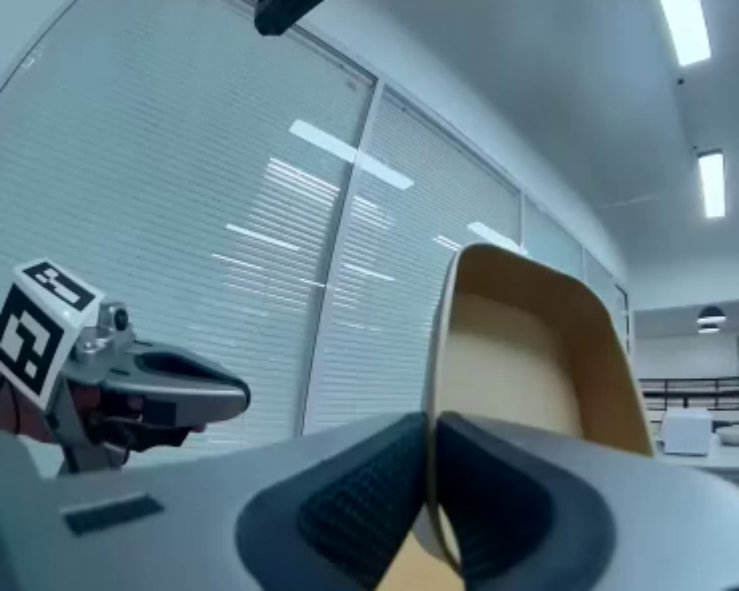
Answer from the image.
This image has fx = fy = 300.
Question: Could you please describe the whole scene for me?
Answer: A gripper with dark, textured pads is holding a tan, rounded tray or container by its edge. To the left, a hand holds another grey gripper-like device with black-and-white square markers on it. Behind them are large glass panels with horizontal blinds, and bright rectangular lights are on the ceiling.

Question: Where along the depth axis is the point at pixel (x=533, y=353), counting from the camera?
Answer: About 16.3 centimetres.

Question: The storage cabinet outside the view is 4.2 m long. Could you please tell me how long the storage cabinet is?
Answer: 4.2 m long

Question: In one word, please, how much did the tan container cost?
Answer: Unknown

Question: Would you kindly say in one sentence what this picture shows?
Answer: It shows a gripper's view of a tan container held between its jaws in a bright indoor room, with a second handheld device to the left.

